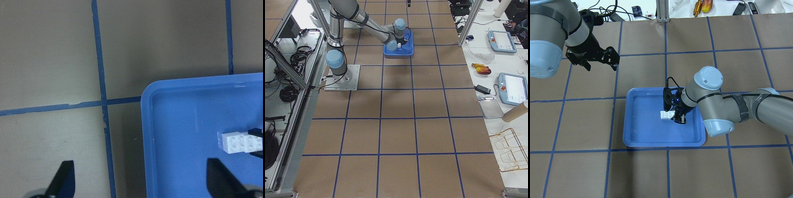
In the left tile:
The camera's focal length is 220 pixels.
fingertips → the blocks at (240, 142): 31 cm.
L/R offset to the tray at (181, 137): Right 10 cm.
axial distance tip to the tray at (181, 137): 24 cm.
